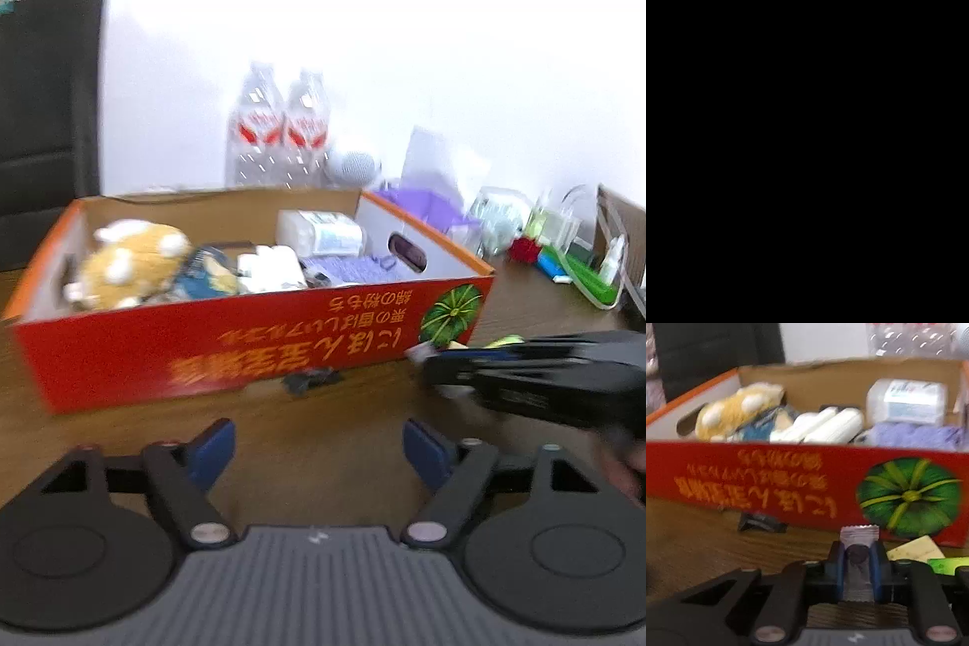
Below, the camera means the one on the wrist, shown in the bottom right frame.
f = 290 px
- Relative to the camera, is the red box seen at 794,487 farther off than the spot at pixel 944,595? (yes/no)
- Yes.
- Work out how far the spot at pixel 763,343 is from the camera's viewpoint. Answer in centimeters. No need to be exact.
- It's 46 cm away.
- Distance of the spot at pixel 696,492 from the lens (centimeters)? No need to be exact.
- Close to 23 cm.
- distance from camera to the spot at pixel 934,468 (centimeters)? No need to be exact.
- Maybe 13 cm.
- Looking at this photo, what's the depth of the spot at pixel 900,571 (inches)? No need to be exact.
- The camera is 4 in from the spot at pixel 900,571.
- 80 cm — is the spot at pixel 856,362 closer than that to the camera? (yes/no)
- Yes.
